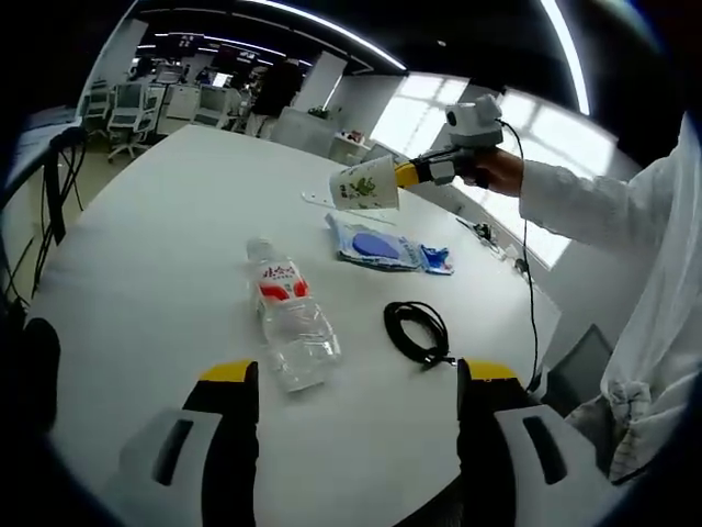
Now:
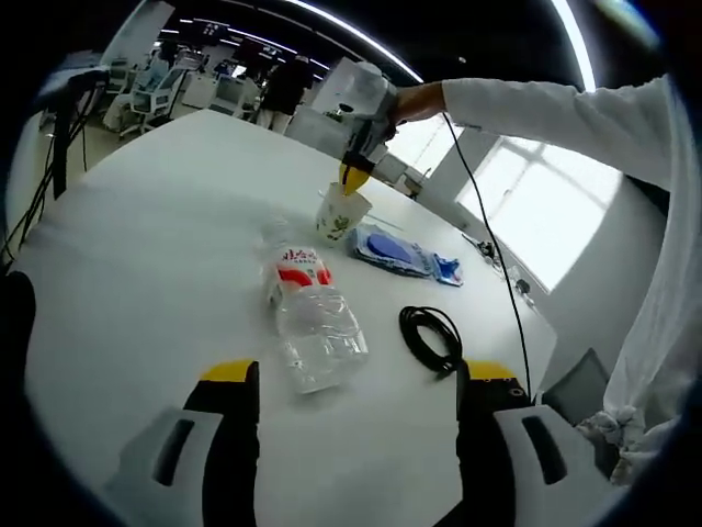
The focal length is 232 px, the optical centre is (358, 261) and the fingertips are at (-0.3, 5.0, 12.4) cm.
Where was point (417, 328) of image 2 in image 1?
[401, 323]
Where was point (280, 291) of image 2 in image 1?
[263, 305]
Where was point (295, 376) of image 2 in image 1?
[282, 377]
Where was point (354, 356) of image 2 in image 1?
[331, 357]
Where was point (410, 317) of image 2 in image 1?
[395, 313]
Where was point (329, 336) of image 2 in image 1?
[306, 342]
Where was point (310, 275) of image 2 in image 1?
[287, 289]
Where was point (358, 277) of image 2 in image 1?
[341, 279]
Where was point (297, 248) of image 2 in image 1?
[276, 265]
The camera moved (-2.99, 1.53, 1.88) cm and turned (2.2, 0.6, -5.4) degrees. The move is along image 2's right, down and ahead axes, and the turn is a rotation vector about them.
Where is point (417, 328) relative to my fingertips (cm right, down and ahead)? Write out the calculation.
Same point in image 1: (401, 323)
Lens distortion: too large to triangulate
Depth ≈ 30.6 cm
Right of the camera ≈ 8.3 cm
Down from the camera ≈ 9.3 cm
Offset = (right, down, depth) − fingertips = (8.3, 9.3, 30.6) − (-0.3, 5.0, 12.4) = (8.6, 4.3, 18.2) cm
Between the fingers? no
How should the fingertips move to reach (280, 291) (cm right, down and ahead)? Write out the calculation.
Same point in image 1: (263, 305)
Lens distortion: too large to triangulate
Depth ≈ 17.0 cm
Right of the camera ≈ -6.0 cm
Down from the camera ≈ 2.3 cm
Offset = (right, down, depth) − fingertips = (-6.0, 2.3, 17.0) − (-0.3, 5.0, 12.4) = (-5.7, -2.7, 4.6) cm
Between the fingers? no
